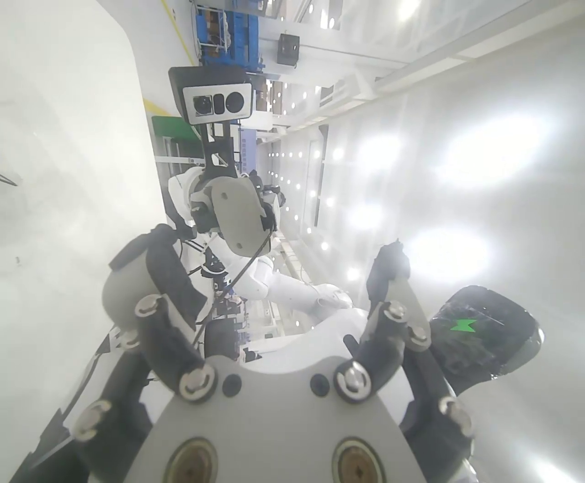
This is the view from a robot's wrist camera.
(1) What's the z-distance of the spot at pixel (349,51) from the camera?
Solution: Close to 344.3 centimetres.
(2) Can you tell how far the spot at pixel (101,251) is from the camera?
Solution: The spot at pixel (101,251) sits about 32.6 centimetres away.
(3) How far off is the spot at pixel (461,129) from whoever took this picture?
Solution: 216.8 centimetres from the camera.
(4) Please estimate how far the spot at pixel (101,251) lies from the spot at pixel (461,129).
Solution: Roughly 311.2 centimetres in a straight line.
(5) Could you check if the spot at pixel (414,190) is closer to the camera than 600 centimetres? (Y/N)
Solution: Y.
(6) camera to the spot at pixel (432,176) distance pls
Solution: 245.4 centimetres.
